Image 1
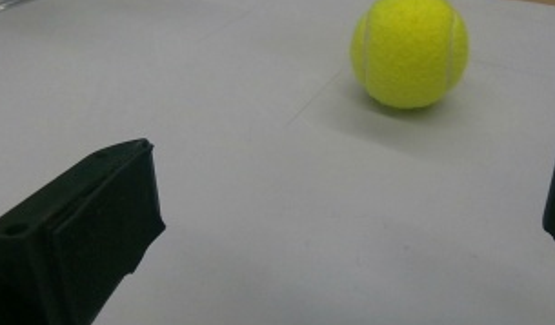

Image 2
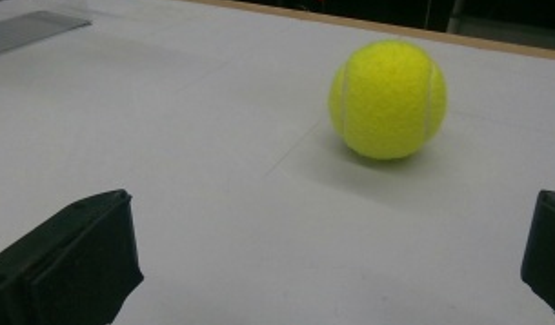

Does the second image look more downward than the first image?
no

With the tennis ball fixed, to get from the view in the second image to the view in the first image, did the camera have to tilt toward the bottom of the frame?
yes

